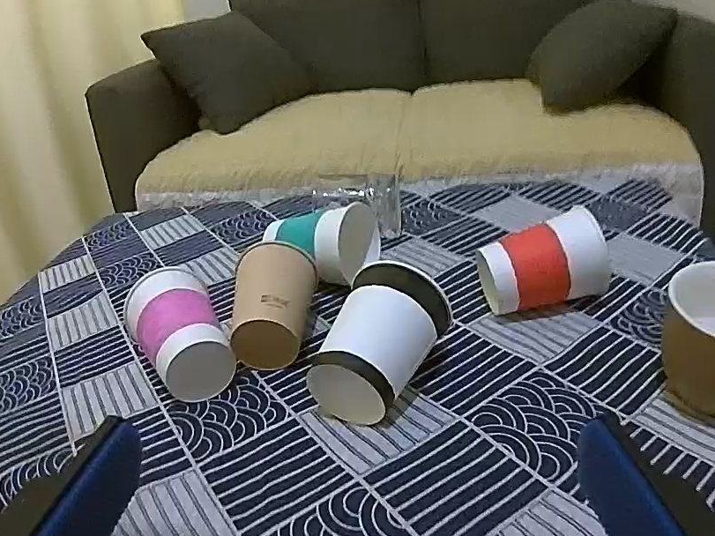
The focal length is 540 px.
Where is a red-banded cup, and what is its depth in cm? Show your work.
Pixel: (543, 259)
Endpoints: (528, 227), (560, 305)
Apparent size = √((560 − 528)² + (305 − 227)²) = 84 px
Physical size ≈ 6.4 cm
Depth = focal length × physical size ÷ apparent size = 540 × 6.4 ÷ 84 = 41.1 cm
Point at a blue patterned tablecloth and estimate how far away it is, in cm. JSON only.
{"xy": [362, 526], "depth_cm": 26.1}
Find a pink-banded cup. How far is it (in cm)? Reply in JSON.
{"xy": [179, 334], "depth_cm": 35.7}
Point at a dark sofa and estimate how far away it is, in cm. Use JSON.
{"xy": [415, 77], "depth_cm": 138.5}
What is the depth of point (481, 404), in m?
0.330
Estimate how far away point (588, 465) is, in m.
0.104
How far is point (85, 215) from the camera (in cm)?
128.8
